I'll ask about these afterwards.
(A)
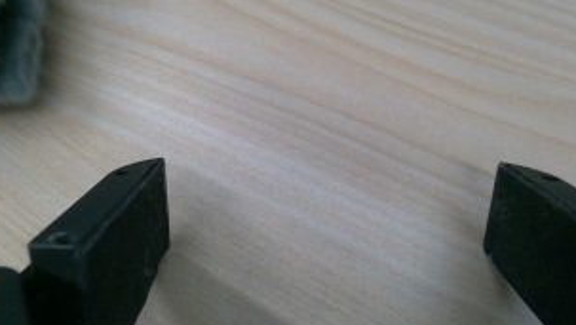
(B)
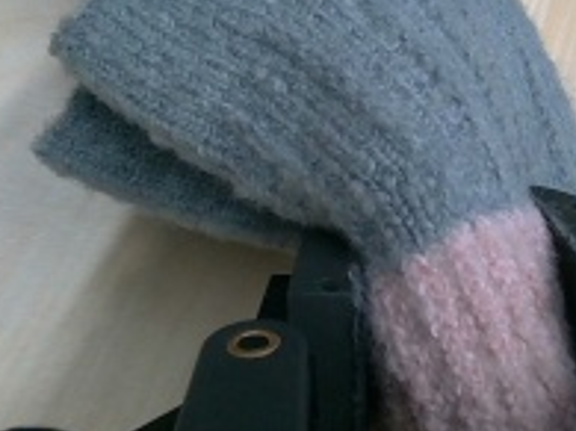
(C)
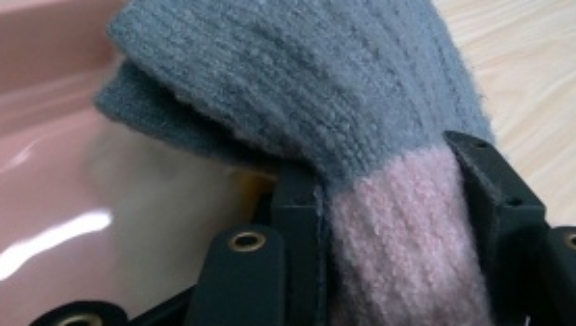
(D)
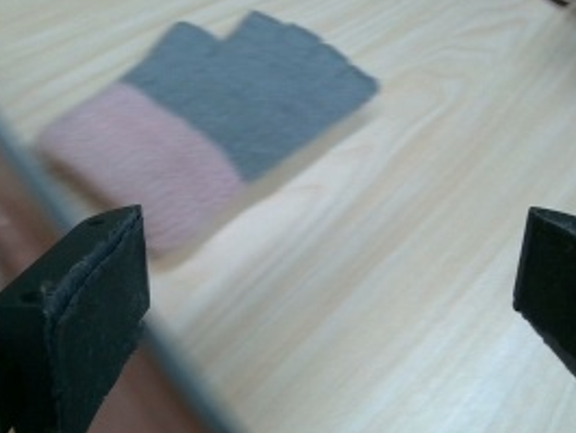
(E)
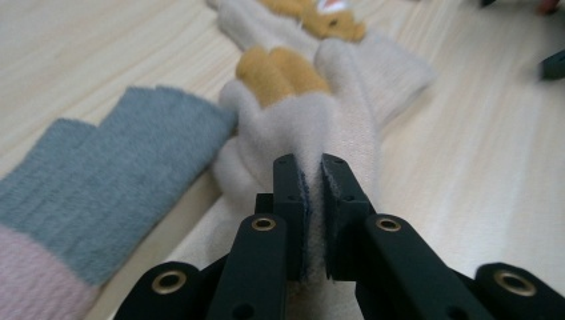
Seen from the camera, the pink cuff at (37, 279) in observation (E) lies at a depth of 123mm.
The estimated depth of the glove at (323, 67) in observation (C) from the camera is 88mm.
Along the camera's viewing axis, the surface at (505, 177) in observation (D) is 277mm out.
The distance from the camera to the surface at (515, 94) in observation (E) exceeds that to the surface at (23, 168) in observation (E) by 55mm.
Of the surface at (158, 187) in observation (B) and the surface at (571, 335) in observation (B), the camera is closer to the surface at (571, 335) in observation (B).
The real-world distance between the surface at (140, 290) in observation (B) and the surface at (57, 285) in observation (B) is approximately 15mm.
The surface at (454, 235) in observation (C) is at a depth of 79mm.
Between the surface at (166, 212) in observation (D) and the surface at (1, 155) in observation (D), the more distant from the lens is the surface at (166, 212) in observation (D).
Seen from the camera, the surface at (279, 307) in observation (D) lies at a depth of 211mm.
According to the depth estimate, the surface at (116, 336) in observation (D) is 78mm from the camera.
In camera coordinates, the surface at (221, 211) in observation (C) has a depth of 229mm.
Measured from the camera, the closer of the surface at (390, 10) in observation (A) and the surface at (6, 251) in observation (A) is the surface at (6, 251) in observation (A).
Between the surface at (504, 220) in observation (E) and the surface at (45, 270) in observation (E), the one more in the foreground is the surface at (45, 270) in observation (E).
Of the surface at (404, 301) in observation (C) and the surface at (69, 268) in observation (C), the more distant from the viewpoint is the surface at (69, 268) in observation (C).
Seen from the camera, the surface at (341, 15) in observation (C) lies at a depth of 93mm.
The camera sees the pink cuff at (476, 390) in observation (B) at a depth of 76mm.
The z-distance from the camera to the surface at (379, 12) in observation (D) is 319mm.
